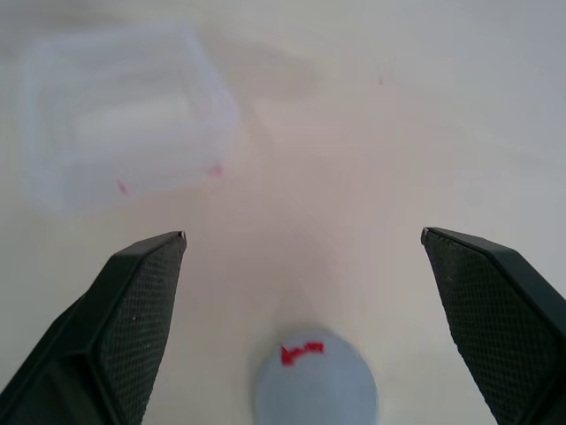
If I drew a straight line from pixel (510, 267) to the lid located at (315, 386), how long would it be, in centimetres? 9.5
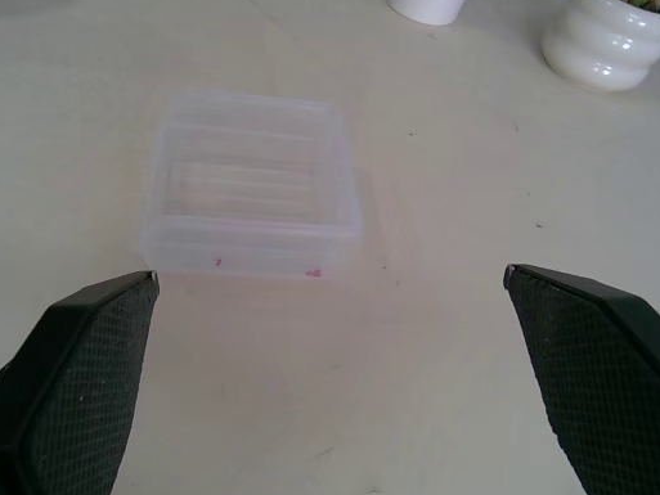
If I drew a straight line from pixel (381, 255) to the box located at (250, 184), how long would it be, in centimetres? 8.5
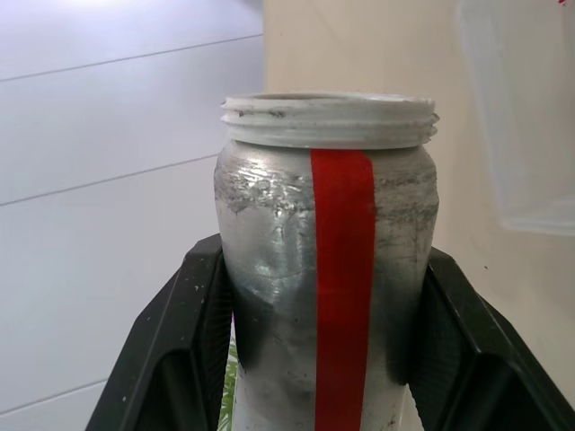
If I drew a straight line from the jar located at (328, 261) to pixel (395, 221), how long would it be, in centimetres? 1.3
